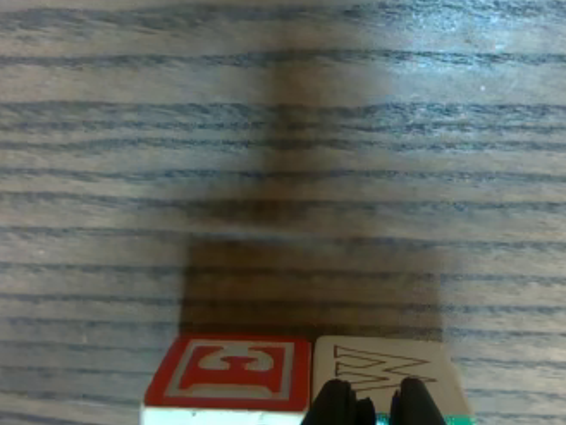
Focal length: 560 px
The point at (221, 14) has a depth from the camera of 114 millimeters.
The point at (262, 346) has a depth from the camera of 122 millimeters.
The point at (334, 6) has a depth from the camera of 111 millimeters.
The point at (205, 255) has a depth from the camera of 125 millimeters.
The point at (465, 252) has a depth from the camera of 120 millimeters.
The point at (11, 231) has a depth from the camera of 127 millimeters.
